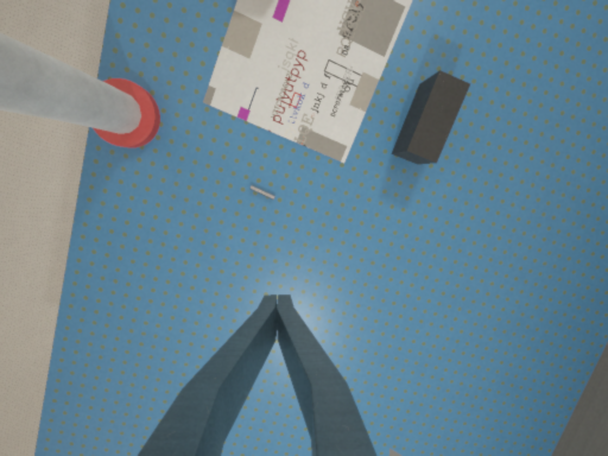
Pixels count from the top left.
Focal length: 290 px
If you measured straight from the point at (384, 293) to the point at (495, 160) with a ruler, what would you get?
281 millimetres.
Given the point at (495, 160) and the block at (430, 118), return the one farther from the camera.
The point at (495, 160).
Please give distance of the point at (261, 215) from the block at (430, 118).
277 millimetres.
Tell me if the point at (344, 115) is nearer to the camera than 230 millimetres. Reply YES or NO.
NO.
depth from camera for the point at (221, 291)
479 millimetres.
